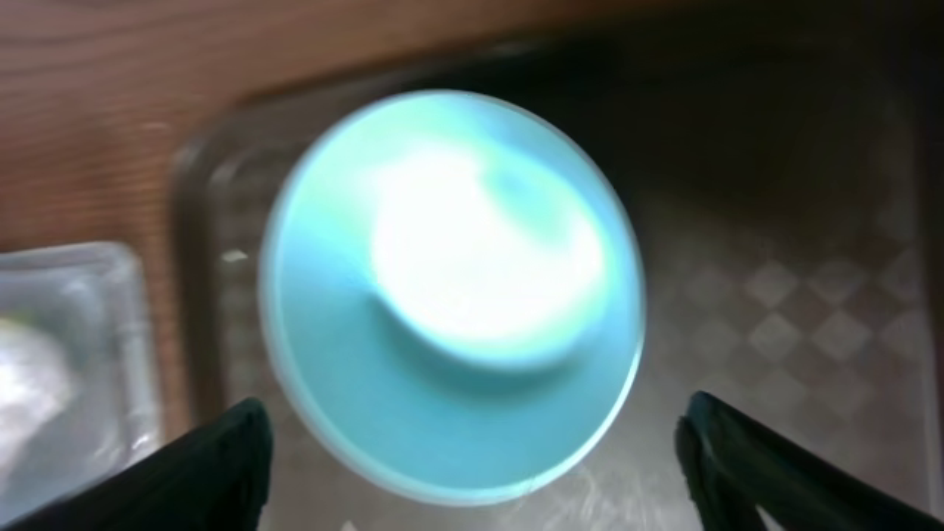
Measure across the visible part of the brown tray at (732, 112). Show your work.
Actual size: about 28.9 cm
Edge pixels: (184, 302), (922, 255)
Apparent size = sqrt((922 - 184)^2 + (302 - 255)^2) = 739 px
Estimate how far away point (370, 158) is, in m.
0.160
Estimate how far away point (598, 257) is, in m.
0.165
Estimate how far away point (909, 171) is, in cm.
13.8
